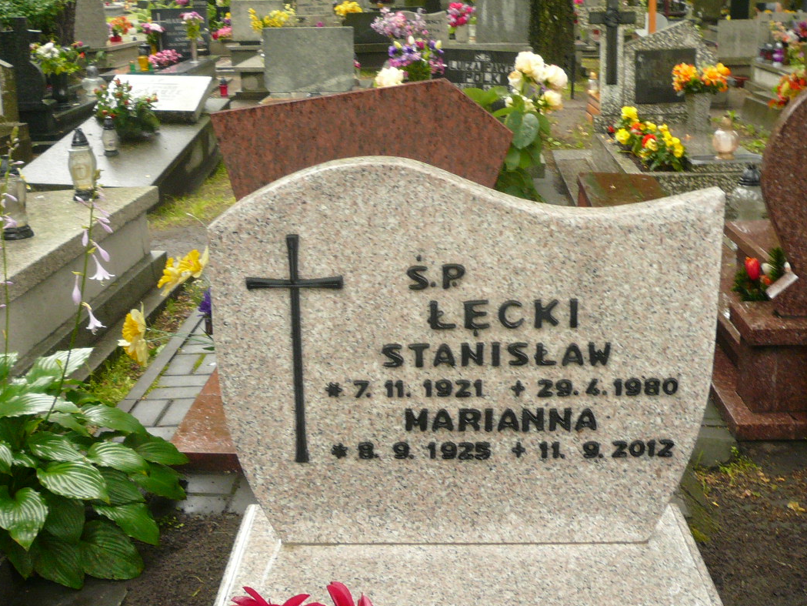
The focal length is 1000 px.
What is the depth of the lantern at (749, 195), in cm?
378.9
